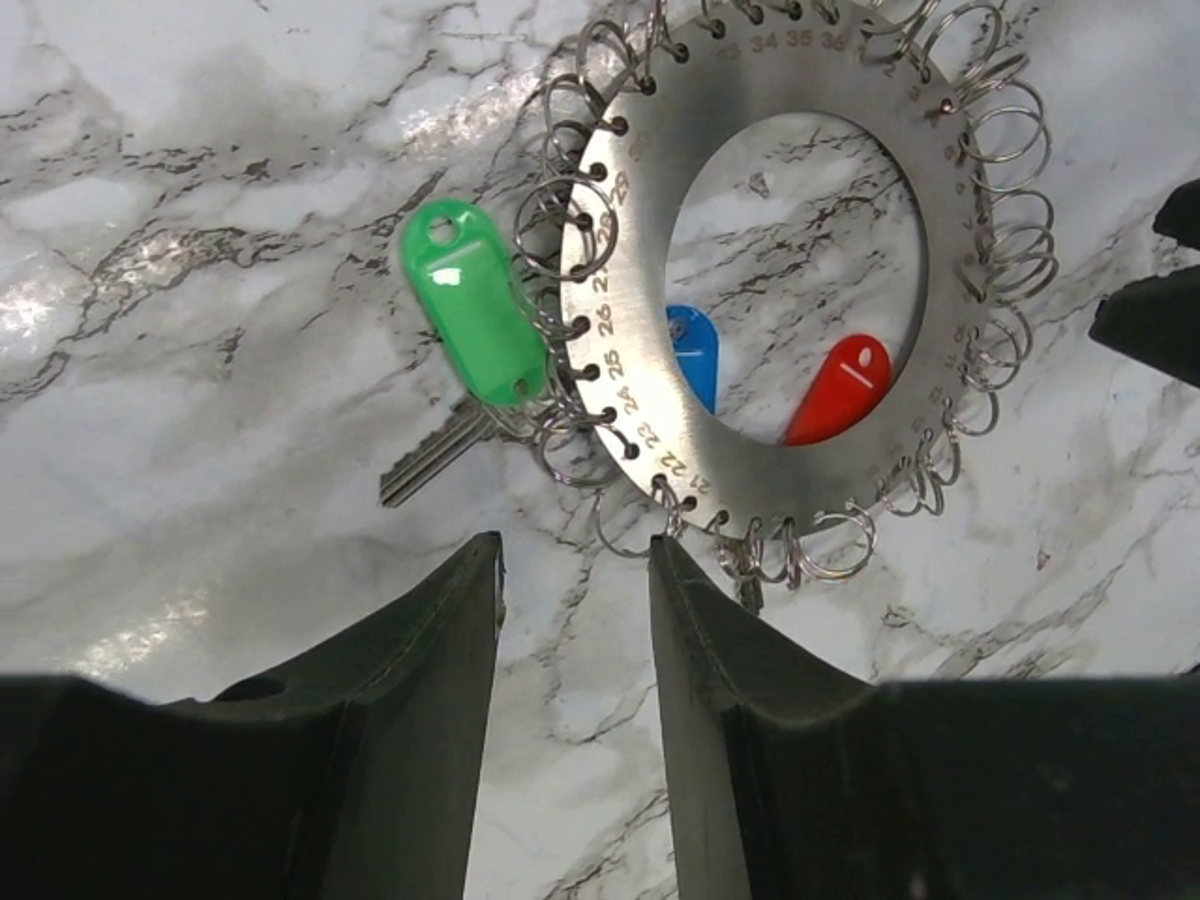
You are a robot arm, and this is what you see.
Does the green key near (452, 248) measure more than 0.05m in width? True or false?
False
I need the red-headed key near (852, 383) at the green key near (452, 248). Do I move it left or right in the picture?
Left
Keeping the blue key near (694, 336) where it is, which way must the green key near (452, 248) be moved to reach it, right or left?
Right
